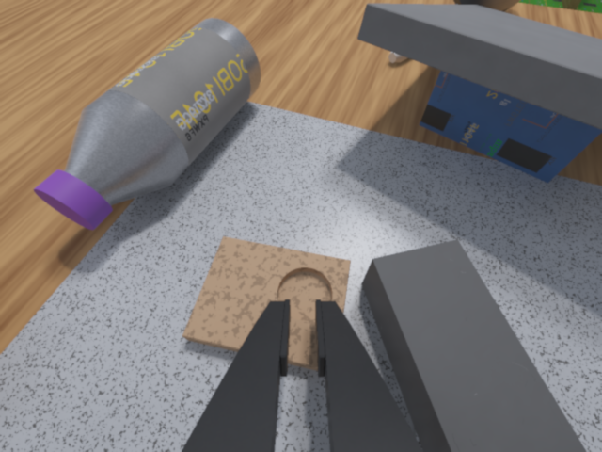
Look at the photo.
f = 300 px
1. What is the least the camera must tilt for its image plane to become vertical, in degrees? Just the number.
57
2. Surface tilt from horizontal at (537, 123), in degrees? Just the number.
90
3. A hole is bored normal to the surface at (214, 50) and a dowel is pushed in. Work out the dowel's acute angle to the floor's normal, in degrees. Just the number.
32
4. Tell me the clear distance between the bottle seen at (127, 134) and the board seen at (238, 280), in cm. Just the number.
4.7
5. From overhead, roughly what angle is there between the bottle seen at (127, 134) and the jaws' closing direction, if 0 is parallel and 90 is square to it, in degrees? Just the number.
66
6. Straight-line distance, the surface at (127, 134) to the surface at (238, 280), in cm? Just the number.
9.0
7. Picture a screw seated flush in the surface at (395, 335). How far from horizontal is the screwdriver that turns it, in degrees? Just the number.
0
